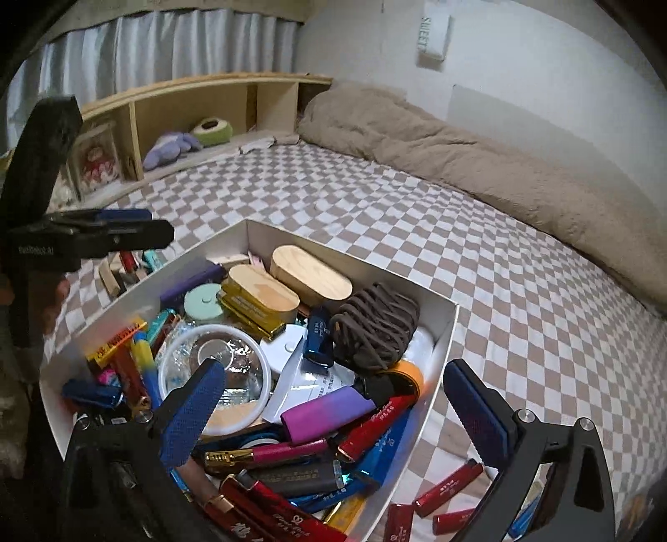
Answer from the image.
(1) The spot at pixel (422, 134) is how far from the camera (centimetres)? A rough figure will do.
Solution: About 80 centimetres from the camera.
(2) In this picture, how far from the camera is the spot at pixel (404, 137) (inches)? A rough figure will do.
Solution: Estimated at 32 inches.
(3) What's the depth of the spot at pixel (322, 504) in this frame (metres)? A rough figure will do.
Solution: It's about 0.12 metres away.
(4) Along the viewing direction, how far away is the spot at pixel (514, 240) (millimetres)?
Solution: Somewhere near 571 millimetres.
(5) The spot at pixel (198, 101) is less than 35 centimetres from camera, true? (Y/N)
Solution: N.
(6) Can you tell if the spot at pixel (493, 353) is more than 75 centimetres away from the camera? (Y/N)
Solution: N.
